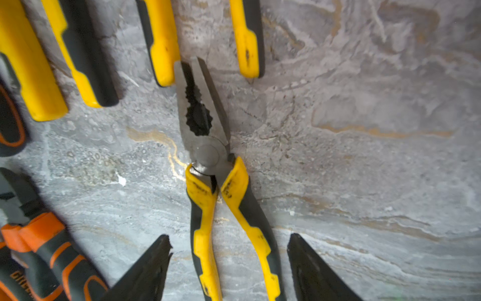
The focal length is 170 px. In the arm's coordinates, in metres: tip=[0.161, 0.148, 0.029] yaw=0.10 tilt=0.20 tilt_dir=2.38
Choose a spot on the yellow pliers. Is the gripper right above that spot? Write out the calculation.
Yellow pliers: at (216, 172)
Spot straight below the gripper: (237, 215)
Offset right in the picture ≈ -0.010 m
Offset up in the picture ≈ 0.039 m
Picture right, in the arm's axes = (cos(yaw), sin(yaw)) = (cos(0.10), sin(0.10)) = (0.995, 0.100)
Picture up, in the arm's axes = (-sin(yaw), cos(yaw)) = (-0.100, 0.995)
Move = offset right · picture right + offset up · picture up = -0.010 · (0.995, 0.100) + 0.039 · (-0.100, 0.995) = (-0.014, 0.038) m
New position = tip + move = (0.161, 0.148) + (-0.014, 0.038) = (0.147, 0.186) m
Distance to move = √((-0.014)² + 0.038²) = 0.040 m
Lined up (within 0.02 m)? 0.040 ≥ 0.02, so no
